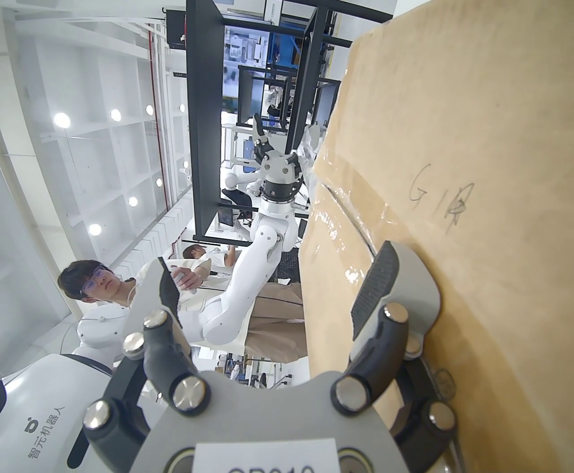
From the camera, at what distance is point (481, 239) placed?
0.069m

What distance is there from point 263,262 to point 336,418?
45.8 cm

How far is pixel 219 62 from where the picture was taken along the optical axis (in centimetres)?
78.5

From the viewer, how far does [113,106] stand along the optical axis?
361.8 centimetres

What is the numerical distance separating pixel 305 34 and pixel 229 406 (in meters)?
1.070

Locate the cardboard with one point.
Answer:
(448, 180)

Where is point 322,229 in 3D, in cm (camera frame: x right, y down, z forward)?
(4.2, -1.1, 22.7)

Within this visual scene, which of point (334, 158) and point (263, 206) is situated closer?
point (334, 158)

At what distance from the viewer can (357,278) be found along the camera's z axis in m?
0.147

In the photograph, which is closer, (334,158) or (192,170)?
(334,158)

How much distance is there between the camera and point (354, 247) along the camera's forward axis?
0.511 ft

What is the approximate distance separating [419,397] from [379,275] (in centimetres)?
4.2

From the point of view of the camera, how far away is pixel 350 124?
18.1 cm

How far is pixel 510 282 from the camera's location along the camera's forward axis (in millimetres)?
59

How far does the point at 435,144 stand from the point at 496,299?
0.216ft

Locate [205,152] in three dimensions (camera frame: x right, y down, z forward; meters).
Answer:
(-0.280, -0.324, 0.786)

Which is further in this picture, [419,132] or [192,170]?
[192,170]

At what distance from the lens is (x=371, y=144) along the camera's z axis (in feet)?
0.469
